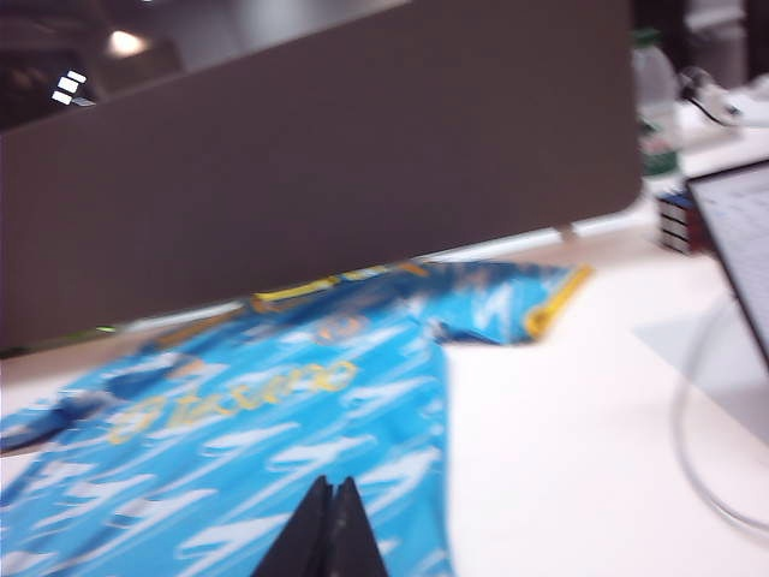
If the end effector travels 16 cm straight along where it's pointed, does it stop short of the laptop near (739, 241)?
Yes
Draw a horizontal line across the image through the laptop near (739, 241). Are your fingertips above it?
No
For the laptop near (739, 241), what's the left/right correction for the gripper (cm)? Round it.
24 cm to the right
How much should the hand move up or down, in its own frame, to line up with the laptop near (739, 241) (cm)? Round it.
9 cm down
